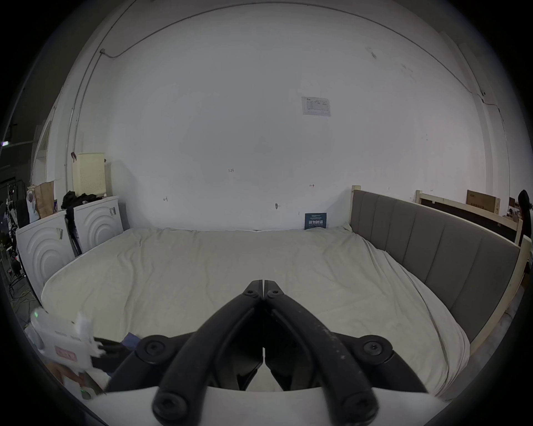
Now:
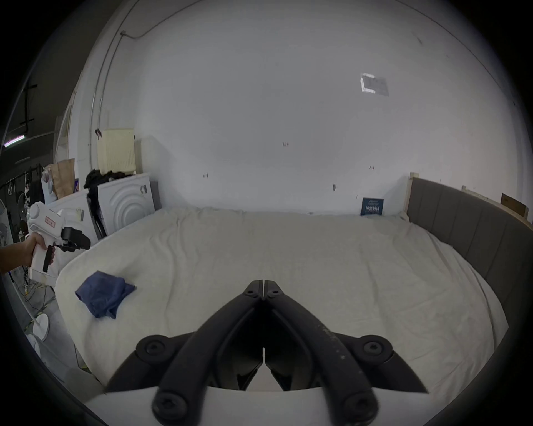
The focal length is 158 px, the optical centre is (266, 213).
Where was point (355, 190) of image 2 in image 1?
[297, 206]
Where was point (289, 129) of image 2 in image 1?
[234, 156]
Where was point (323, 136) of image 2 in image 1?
[264, 160]
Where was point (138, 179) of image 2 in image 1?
[108, 201]
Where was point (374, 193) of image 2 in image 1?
[316, 208]
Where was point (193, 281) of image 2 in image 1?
[147, 287]
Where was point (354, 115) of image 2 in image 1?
[293, 138]
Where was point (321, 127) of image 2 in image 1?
[262, 152]
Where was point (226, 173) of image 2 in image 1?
[182, 197]
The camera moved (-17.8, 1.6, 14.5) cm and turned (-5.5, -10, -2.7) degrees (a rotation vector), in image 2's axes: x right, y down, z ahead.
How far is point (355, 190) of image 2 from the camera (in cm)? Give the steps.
In image 1: (297, 206)
Lens distortion: too large to triangulate
Depth by eye ≈ 97.9 cm
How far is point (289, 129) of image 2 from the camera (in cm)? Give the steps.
In image 1: (234, 156)
Lens distortion: too large to triangulate
Depth by eye ≈ 95.6 cm
